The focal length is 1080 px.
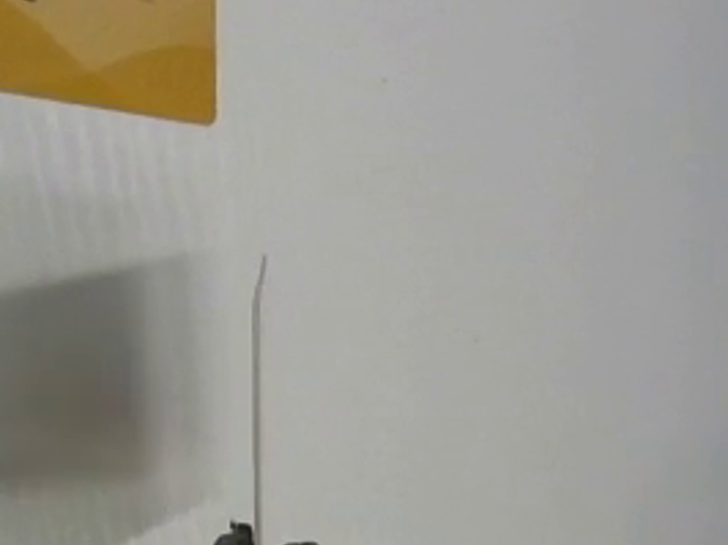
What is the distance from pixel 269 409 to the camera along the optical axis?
246mm

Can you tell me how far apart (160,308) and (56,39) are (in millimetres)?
55

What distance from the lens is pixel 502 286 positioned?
33.8cm

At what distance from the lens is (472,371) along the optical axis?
323 mm

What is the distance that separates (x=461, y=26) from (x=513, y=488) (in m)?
0.143

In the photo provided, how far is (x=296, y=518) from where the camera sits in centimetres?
25.4

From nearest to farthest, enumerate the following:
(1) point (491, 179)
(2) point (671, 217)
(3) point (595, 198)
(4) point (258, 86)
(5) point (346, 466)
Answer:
(4) point (258, 86) < (5) point (346, 466) < (1) point (491, 179) < (3) point (595, 198) < (2) point (671, 217)

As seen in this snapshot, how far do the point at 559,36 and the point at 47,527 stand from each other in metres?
0.250

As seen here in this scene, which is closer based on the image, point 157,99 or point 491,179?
point 157,99

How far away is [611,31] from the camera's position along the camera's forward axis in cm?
40.6

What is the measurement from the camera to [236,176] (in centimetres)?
24.0

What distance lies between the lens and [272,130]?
250mm

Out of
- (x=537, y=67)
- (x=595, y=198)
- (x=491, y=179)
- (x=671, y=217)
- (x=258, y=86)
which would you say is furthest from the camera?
(x=671, y=217)

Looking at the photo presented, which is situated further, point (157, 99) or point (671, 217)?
point (671, 217)

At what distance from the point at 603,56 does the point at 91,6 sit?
23.7 centimetres

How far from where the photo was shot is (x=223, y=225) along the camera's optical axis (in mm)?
236

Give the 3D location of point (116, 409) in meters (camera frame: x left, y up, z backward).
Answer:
(0.049, -0.027, -0.209)

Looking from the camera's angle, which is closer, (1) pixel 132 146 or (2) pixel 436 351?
(1) pixel 132 146

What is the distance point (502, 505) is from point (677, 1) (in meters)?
0.236

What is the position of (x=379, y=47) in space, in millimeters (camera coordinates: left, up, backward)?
(-4, 57, -286)

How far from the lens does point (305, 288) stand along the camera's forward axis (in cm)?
25.9

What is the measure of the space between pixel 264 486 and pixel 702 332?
30.4 centimetres

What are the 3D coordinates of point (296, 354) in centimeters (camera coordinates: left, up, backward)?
(1.6, -2.0, -25.5)
